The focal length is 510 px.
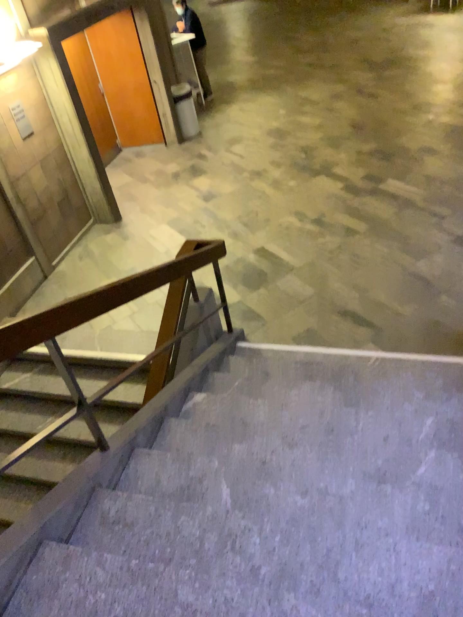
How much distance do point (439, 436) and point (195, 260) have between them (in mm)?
1688

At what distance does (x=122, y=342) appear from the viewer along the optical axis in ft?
15.3

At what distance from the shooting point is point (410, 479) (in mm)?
2211

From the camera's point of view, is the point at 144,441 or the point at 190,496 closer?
the point at 190,496

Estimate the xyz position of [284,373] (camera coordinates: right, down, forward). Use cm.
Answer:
(36, 48, 342)

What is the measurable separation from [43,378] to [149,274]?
251 centimetres

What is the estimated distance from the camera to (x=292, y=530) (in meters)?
1.95

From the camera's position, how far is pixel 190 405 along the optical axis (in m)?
3.06

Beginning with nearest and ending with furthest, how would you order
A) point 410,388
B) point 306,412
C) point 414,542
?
point 414,542 < point 306,412 < point 410,388

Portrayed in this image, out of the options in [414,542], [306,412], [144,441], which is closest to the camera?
[414,542]

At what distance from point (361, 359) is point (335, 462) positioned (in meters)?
1.34

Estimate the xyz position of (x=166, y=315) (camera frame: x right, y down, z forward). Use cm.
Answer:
(-41, 9, 329)

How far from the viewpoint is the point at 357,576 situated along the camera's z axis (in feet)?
5.75

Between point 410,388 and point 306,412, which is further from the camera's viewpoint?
point 410,388

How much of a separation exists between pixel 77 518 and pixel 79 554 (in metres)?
0.24

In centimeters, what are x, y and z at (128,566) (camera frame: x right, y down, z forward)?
(-36, 94, 181)

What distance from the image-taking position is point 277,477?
2295 mm

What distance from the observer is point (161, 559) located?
184 centimetres

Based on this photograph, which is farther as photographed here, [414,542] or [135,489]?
[135,489]

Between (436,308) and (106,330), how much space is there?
2955mm

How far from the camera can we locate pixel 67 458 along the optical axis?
13.9 ft

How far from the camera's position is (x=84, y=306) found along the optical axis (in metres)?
2.25

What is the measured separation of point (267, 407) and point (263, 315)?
1594 millimetres
